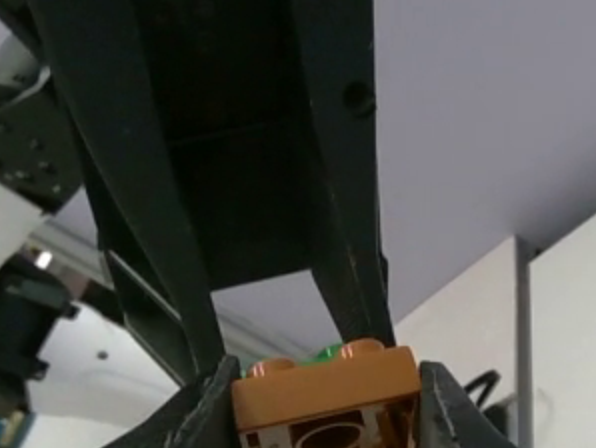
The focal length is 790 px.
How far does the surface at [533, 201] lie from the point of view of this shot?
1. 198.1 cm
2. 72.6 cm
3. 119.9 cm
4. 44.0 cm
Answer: 2
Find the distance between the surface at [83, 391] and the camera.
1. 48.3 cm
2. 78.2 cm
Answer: 1
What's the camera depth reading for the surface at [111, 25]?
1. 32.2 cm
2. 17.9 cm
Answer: 2
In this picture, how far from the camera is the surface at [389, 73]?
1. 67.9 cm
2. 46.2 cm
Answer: 1
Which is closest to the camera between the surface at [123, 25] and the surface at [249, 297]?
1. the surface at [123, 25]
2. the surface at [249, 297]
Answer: 1
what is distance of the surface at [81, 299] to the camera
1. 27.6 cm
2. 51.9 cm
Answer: 2
